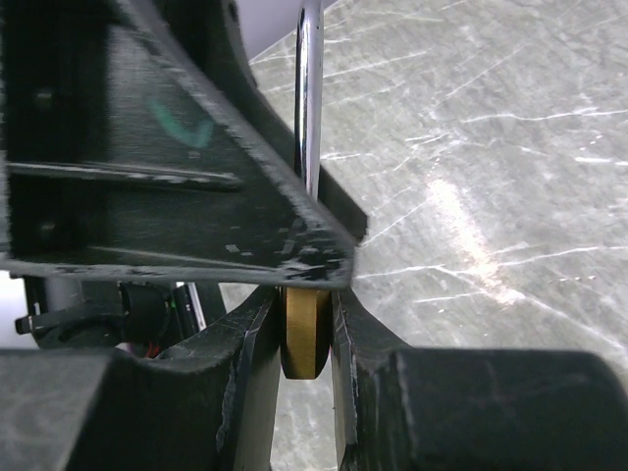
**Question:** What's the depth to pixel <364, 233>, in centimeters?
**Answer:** 16 centimeters

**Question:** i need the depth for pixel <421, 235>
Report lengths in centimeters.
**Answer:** 36 centimeters

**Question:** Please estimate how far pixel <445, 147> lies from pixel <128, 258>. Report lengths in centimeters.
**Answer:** 34 centimeters

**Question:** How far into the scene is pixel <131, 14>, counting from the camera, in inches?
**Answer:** 3 inches

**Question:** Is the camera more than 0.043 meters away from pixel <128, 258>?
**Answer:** yes

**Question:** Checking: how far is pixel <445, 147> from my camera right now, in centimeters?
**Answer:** 37 centimeters

